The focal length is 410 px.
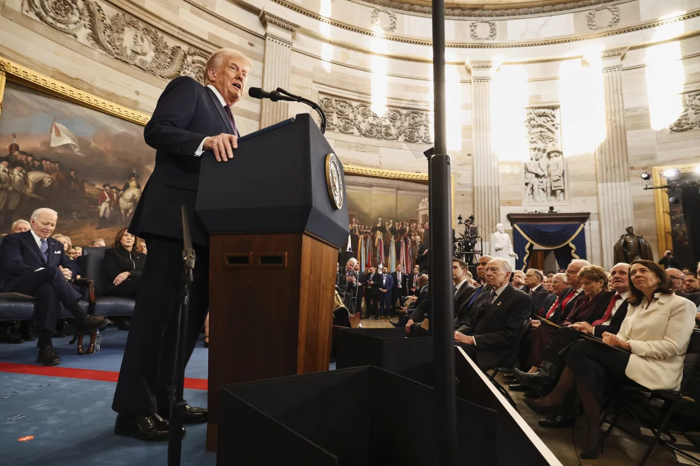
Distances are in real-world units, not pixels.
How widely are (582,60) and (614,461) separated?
14.1 m

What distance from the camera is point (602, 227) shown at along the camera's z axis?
12194 millimetres

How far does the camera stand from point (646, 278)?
2.88 m

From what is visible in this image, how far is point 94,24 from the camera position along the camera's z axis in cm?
780

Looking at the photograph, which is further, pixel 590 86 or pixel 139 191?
pixel 590 86

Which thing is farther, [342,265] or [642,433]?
[342,265]

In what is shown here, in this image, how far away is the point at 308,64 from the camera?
12048 millimetres

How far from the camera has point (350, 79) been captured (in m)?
12.6

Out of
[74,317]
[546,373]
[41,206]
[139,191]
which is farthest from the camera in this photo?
[139,191]

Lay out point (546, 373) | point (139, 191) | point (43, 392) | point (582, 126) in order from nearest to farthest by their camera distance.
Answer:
point (43, 392) → point (546, 373) → point (139, 191) → point (582, 126)

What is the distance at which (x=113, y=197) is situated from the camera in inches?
301

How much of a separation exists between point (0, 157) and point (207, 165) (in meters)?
6.81

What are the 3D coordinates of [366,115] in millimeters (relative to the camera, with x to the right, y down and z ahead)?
(507, -3632, 12608)

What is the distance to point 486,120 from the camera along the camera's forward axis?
514 inches

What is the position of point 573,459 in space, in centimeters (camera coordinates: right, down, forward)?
(130, 132, 236)

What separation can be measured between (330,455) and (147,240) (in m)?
1.36

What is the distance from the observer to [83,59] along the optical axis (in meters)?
7.55

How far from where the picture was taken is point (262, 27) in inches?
448

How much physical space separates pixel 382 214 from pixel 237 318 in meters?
10.7

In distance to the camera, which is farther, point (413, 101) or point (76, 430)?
point (413, 101)

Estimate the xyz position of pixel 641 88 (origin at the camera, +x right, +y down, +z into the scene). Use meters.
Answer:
(8.97, -4.45, 12.47)

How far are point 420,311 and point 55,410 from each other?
13.4 ft

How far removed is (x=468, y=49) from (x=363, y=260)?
7.99 m
